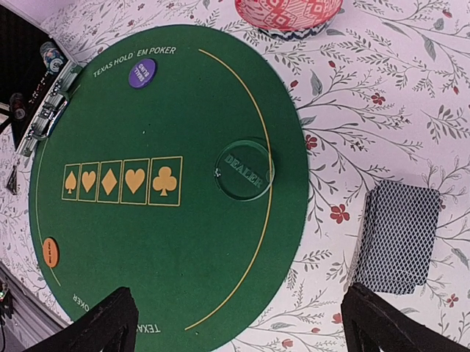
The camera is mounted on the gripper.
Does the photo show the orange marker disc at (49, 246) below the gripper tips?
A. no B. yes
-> A.
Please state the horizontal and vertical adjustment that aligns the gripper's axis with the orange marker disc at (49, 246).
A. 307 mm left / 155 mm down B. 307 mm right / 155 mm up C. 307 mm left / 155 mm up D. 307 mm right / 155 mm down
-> A.
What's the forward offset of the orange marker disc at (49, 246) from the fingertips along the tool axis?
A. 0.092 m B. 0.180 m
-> B.
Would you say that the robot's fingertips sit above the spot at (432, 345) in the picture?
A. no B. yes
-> B.
